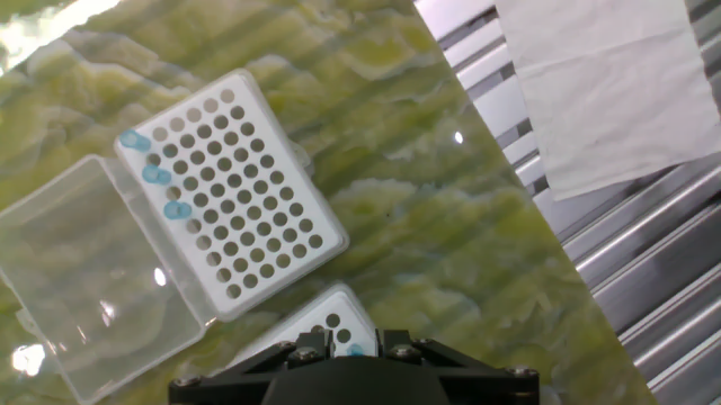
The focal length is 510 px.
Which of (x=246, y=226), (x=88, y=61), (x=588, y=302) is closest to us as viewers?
(x=246, y=226)

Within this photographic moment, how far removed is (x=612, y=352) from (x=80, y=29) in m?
0.412

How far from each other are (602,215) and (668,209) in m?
0.049

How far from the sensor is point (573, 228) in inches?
13.55

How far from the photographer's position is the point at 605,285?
34.7cm

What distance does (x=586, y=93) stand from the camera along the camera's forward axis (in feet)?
1.119

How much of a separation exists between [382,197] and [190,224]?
124 millimetres

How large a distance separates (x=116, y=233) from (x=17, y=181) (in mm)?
69

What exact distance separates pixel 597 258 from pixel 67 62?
0.375 metres

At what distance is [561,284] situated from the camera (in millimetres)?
341

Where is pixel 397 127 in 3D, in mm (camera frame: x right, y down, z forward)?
(24, -64, 330)

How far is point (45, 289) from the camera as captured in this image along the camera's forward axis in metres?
0.315

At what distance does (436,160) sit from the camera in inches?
13.10

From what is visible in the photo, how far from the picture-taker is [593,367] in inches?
13.56

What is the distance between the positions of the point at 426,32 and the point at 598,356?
0.824 feet

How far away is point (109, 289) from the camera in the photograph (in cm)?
31.8

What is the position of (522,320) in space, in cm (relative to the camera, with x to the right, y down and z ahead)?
(11.0, 6.6, 33.9)

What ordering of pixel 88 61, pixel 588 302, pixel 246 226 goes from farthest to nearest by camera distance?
pixel 588 302
pixel 88 61
pixel 246 226

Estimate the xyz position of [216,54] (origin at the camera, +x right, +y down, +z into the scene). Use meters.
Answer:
(-0.094, -0.110, 0.320)

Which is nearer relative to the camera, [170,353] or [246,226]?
[246,226]

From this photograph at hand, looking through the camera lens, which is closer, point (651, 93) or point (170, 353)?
point (170, 353)

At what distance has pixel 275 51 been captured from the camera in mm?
323

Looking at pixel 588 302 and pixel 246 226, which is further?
pixel 588 302
